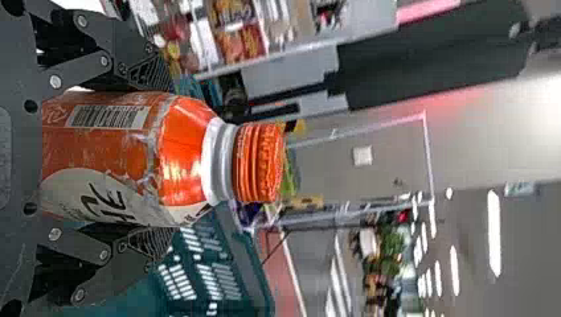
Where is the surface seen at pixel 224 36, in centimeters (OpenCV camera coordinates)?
(-26.7, -57.5, 135.3)

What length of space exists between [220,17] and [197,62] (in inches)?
10.18

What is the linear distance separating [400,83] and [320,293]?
428.9 centimetres

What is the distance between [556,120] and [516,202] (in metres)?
1.85

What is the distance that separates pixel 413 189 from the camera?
2098mm

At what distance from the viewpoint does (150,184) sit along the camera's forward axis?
0.407 ft

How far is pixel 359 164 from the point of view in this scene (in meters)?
2.15

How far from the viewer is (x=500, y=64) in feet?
3.75

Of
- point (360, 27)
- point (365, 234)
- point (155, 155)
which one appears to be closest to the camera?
point (155, 155)

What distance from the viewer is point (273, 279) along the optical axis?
10.915 ft

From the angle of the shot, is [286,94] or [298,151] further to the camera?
[298,151]

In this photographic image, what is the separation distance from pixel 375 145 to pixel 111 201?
2.08 meters

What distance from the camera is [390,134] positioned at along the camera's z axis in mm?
2010

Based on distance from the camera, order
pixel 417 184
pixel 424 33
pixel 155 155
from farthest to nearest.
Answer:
1. pixel 417 184
2. pixel 424 33
3. pixel 155 155

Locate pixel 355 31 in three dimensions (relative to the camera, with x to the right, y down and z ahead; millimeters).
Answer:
(341, -579, 1304)

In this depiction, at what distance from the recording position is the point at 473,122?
1.85 metres

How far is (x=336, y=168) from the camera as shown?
2206 millimetres

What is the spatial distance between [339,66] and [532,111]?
138.4cm

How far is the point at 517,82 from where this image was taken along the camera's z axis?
5.644 feet

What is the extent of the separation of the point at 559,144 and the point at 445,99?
72.7cm

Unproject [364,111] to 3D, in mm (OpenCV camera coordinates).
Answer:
(592, -324, 2022)

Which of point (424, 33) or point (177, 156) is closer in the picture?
point (177, 156)

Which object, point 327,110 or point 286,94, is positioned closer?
point 286,94
